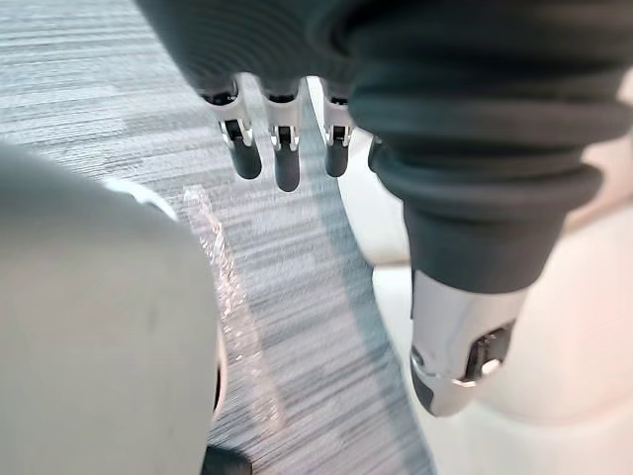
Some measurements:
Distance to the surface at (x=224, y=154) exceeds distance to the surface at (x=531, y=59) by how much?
21.6 in

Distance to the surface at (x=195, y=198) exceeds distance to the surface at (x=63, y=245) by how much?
16.3 in

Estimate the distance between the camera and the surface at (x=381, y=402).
24.7 in

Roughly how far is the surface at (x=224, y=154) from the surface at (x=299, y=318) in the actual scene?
13.9 in

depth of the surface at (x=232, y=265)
22.1 in

